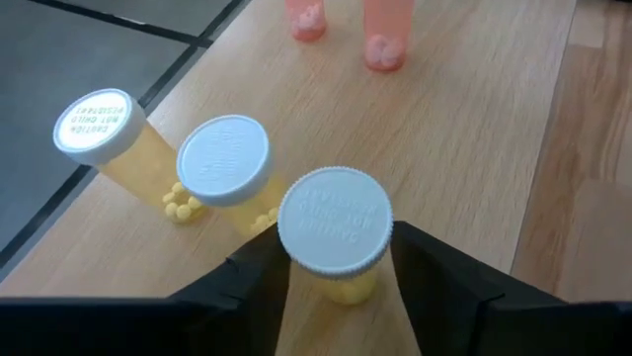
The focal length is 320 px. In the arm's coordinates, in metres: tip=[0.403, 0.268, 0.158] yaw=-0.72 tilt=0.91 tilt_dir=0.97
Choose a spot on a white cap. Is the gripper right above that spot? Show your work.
White cap: at (334, 212)
Spot straight below the gripper: (347, 236)
Gap right in the picture ≈ 0.000 m
Gap up in the picture ≈ -0.011 m (as if seen from straight overhead; perspective puts the point's pixel above the landing spot)
Picture right, in the arm's axes = (cos(yaw), sin(yaw)) = (cos(-0.72), sin(-0.72)) = (0.752, -0.659)
Picture up, in the arm's axes = (-sin(yaw), cos(yaw)) = (0.659, 0.752)
Move = gap right × picture right + gap up × picture up = 0.000 × (0.752, -0.659) + (-0.011) × (0.659, 0.752) = (-0.007, -0.008) m
Goal = tip + move = (0.403, 0.268) + (-0.007, -0.008) = (0.396, 0.260) m
Distance to move = √((-0.007)² + (-0.008)²) = 0.011 m
Lined up (within 0.02 m)? 0.011 < 0.02, so yes
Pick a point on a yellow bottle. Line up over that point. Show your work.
Yellow bottle: at (229, 177)
Spot straight below the gripper: (347, 236)
Gap right in the picture ≈ -0.025 m
Gap up in the picture ≈ 0.001 m
Picture right, in the arm's axes = (cos(yaw), sin(yaw)) = (cos(-0.72), sin(-0.72)) = (0.752, -0.659)
Picture up, in the arm's axes = (-sin(yaw), cos(yaw)) = (0.659, 0.752)
Move = gap right × picture right + gap up × picture up = -0.025 × (0.752, -0.659) + 0.001 × (0.659, 0.752) = (-0.018, 0.017) m
Goal = tip + move = (0.403, 0.268) + (-0.018, 0.017) = (0.385, 0.285) m
Distance to move = √((-0.018)² + 0.017²) = 0.025 m
Lined up to begin with (within 0.02 m)? 0.025 ≥ 0.02, so no
